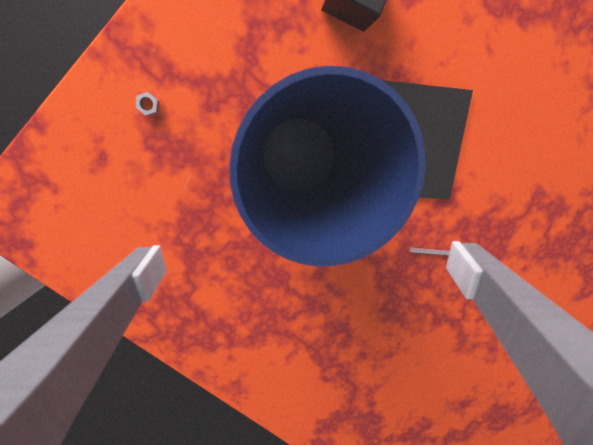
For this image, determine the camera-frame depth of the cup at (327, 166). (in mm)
Estimated at 239 mm.
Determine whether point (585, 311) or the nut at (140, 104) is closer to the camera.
Pretty sure it's the nut at (140, 104).
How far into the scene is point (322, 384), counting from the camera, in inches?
About 11.8 in from the camera.
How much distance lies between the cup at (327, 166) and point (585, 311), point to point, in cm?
Roughly 29.9 cm.
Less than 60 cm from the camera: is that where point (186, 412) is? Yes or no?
No.
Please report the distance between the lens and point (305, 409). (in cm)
Somewhere near 30.4 cm.
